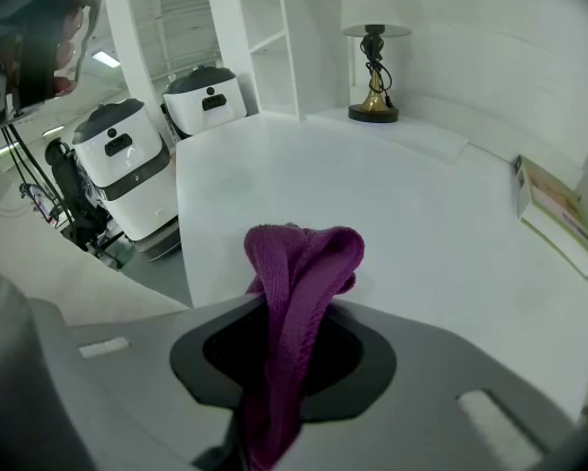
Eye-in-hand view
Please tell me the depth of the point at <245, 193> as seen from the camera. Give it in mm. Roughly is fine.
about 224 mm
what is distance of the point at <328, 120> to the camera
Give it in mm. Roughly is fine.
about 377 mm
Checking: how far is the point at <316, 167> from my camera right now in mm? Roughly is fine.
about 245 mm
Tell me how far into the scene the point at <342, 130> sits, measured from the camera. Give it in mm. Roughly is fine.
about 342 mm
Give an estimate of the distance between the point at <222, 188> and the point at <245, 193>. Give it in mm. Roughly is fine.
about 48 mm
ok so the point at <361, 276> and the point at <192, 166>, which one is further away from the camera in this shot
the point at <192, 166>
what depth is the point at <222, 188> at
Give it in mm. Roughly is fine.
about 242 mm
